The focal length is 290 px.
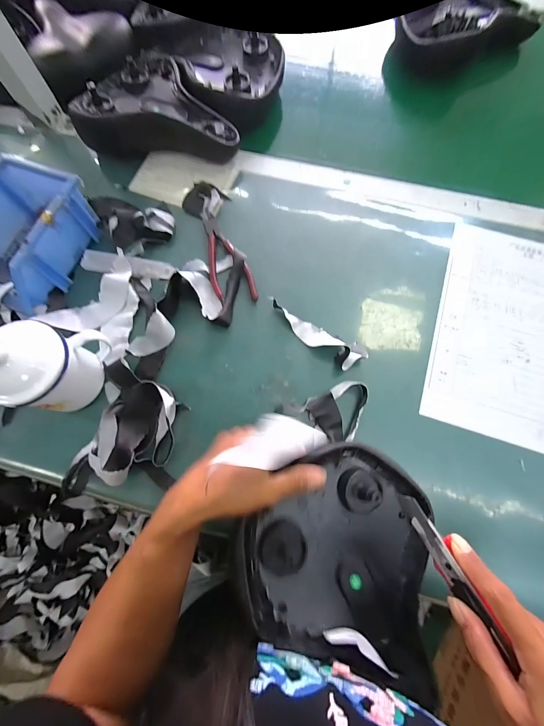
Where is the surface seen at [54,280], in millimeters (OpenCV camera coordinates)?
(-287, -109, 381)

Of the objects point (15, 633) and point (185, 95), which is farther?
point (15, 633)

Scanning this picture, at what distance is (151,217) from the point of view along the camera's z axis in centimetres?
41.3

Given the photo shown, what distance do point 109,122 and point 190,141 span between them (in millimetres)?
117

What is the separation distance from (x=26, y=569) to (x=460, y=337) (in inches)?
37.23

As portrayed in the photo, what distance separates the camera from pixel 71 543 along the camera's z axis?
66.8 centimetres

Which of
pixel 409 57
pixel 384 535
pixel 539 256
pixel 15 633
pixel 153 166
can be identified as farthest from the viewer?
pixel 15 633

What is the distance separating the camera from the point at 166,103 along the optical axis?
17.45 inches

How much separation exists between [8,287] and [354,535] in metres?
0.489

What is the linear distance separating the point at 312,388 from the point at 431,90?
68.8cm

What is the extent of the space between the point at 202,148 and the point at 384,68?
455 mm

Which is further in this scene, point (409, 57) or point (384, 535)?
point (409, 57)

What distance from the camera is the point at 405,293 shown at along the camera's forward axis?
1.291 ft

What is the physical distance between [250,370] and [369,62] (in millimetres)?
713

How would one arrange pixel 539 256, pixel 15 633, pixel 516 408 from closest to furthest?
pixel 516 408, pixel 539 256, pixel 15 633

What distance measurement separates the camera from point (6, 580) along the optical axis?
2.035ft

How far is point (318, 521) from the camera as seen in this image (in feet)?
0.901

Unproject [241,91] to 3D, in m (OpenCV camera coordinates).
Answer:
(-0.048, -0.432, 0.461)

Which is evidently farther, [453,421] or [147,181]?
[147,181]

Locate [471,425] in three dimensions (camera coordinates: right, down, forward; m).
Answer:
(0.245, 0.076, 0.355)

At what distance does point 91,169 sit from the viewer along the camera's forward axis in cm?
55.6

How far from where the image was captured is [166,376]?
0.361 meters

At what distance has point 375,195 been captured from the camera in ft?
1.457
